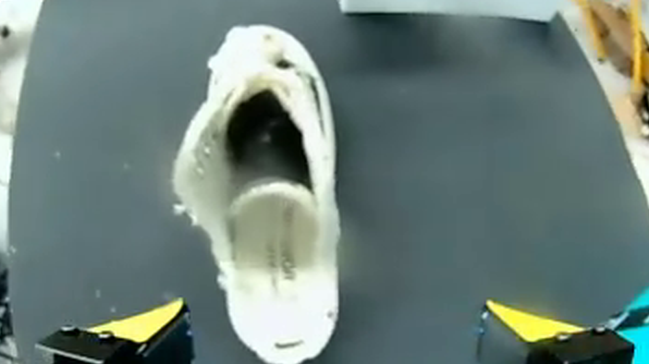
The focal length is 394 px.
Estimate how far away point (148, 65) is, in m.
0.338
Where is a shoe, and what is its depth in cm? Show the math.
Position in the image: (265, 198)
Endpoints: (178, 199), (335, 193)
Size in pixels = sqrt((335 - 178)^2 + (199 - 193)^2) = 157 px
True size: about 8.9 cm
Depth = focal length * true size / size in pixels = 394 * 8.9 / 157 = 22.3 cm
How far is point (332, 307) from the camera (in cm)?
23.9
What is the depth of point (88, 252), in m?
0.268
